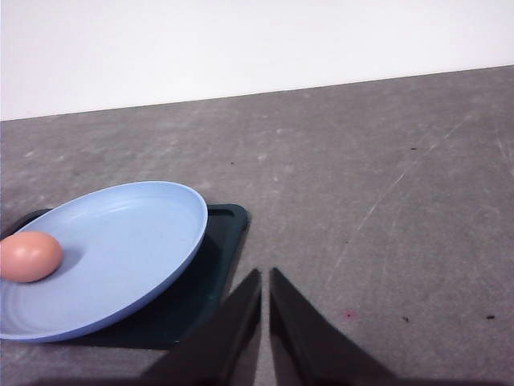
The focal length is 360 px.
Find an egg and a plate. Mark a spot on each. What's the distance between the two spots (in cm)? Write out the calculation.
Egg: at (30, 255), depth: about 30.4 cm
Plate: at (129, 237), depth: about 35.3 cm
Gap in the image plane: about 6.4 cm
Depth gap = 35.3 - 30.4 = 4.9 cm
Straight-line distance = sqrt(gap in the image plane^2 + depth gap^2) = sqrt(6.4^2 + 4.9^2) = 8.1 cm
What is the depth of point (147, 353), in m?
0.251
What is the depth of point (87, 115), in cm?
74.8
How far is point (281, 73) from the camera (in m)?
0.677
